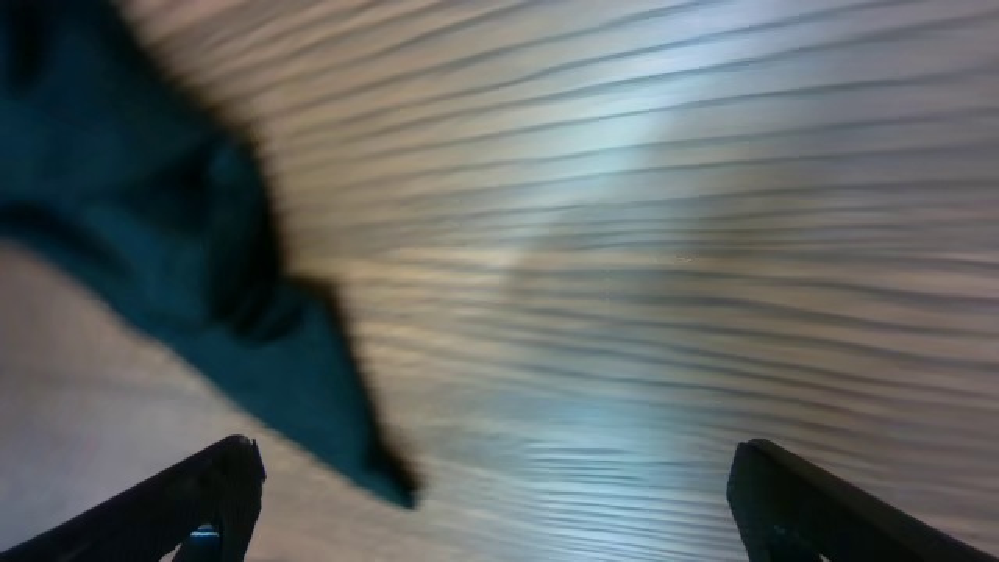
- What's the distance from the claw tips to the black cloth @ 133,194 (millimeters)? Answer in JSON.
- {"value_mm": 211}
